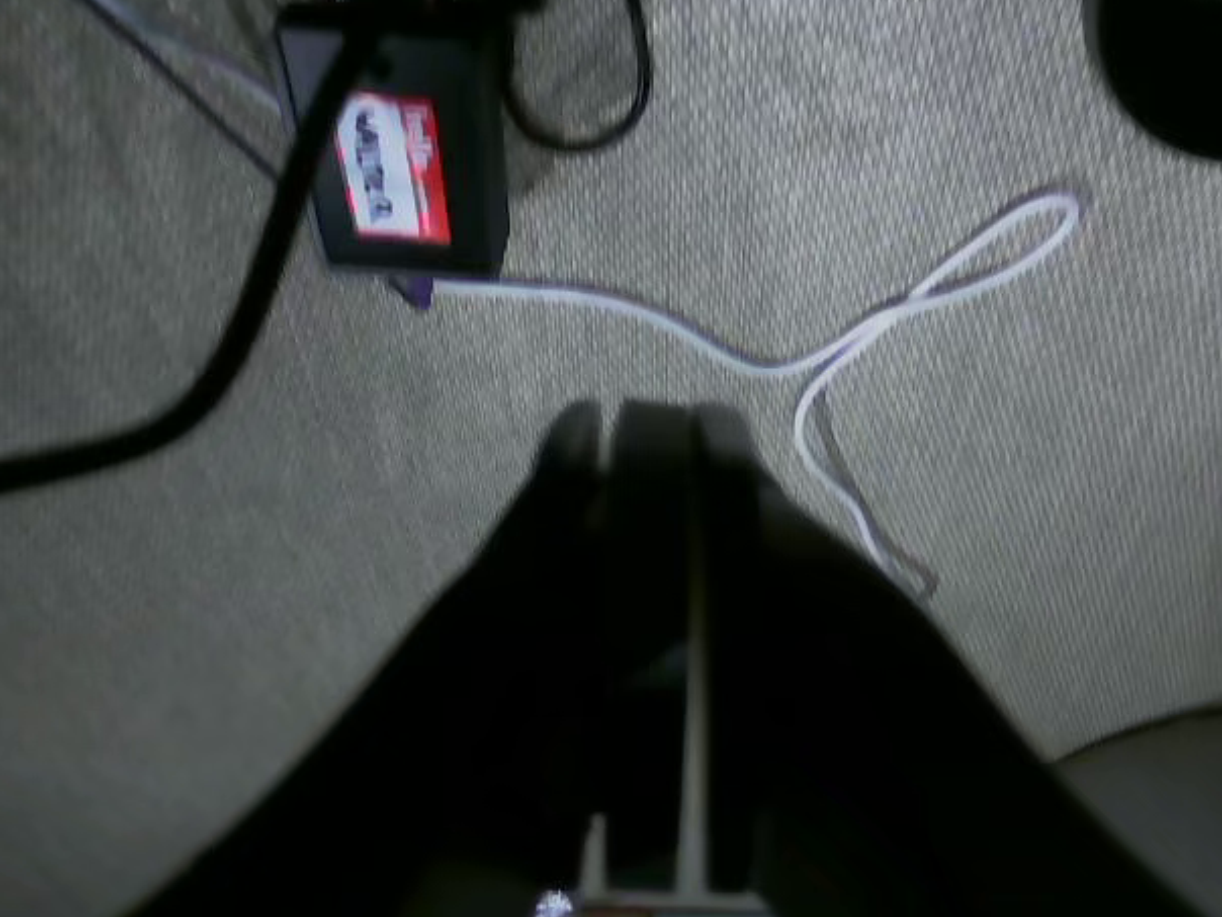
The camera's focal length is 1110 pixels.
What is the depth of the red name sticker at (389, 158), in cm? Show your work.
Real size ≈ 7.2 cm
Edges: (380, 94), (401, 239)
Apparent size = √((401 - 380)² + (239 - 94)²) = 147 px
Depth = focal length · real size / apparent size = 1110 · 7.2 / 147 = 54.4 cm
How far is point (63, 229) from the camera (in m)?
0.68
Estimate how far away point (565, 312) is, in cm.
72.5
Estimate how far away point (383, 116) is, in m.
0.55
